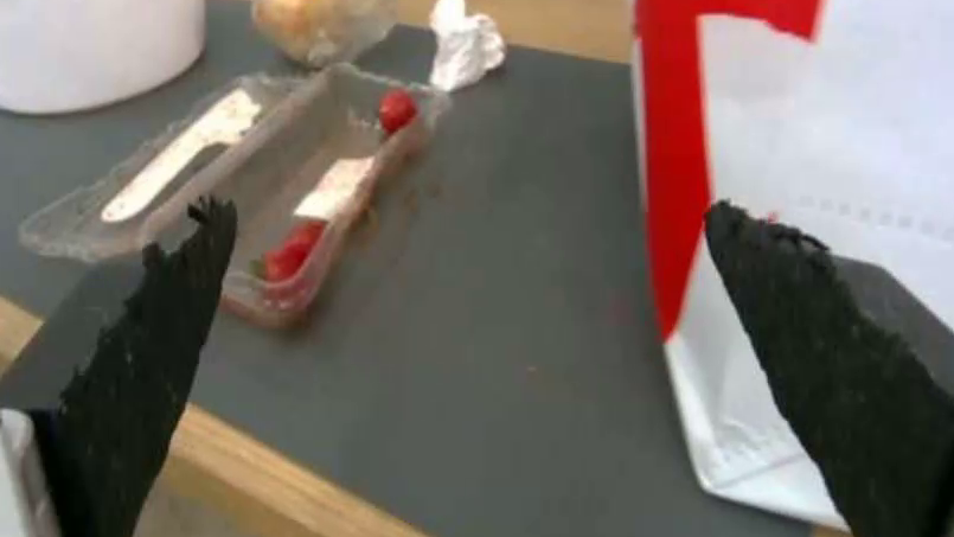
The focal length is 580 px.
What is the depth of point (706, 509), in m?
0.222
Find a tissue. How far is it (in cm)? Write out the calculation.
Location: (472, 48)
Edge pixels: (436, 37), (501, 37)
Span in pixels = 501 - 436 = 65 px
Physical span: about 5.7 cm
Distance from the camera = focal length * physical span / span in pixels = 580 * 5.7 / 65 = 50.9 cm
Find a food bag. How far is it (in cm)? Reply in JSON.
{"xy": [326, 4], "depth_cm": 49.6}
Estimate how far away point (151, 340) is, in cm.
8.7
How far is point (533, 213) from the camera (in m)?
0.358
